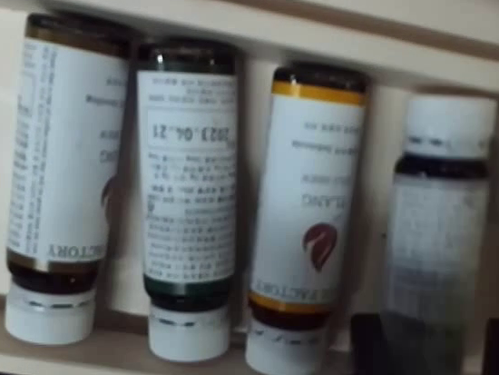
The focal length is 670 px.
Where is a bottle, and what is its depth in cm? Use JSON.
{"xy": [437, 219], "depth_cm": 16.1}
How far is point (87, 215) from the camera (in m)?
0.163
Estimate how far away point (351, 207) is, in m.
0.172
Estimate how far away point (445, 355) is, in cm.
16.8
